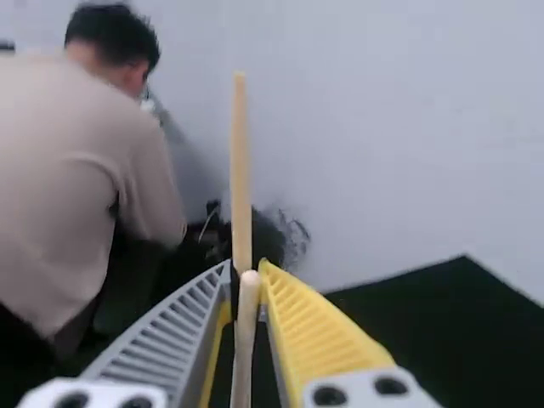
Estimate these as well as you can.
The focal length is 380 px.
the spot at (90, 28) depth from viewpoint (inches)	26
measured distance the spot at (442, 339) to the spot at (90, 28) (inches)	29
the spot at (343, 393) observed depth (inches)	3
depth at the spot at (442, 339) (inches)	20
the spot at (418, 377) depth value (inches)	18
